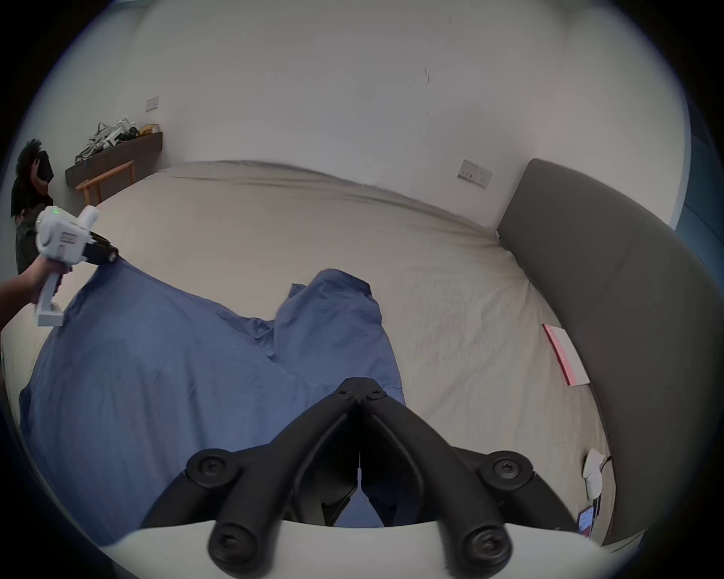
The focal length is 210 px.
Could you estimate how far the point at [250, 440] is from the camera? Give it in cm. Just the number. 17.3
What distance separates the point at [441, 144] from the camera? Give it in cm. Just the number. 83.2
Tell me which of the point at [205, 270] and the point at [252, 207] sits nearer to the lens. point at [205, 270]
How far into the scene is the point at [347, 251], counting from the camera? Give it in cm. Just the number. 49.7
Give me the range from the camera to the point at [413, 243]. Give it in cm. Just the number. 62.0
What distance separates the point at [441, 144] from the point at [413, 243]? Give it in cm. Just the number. 64.2
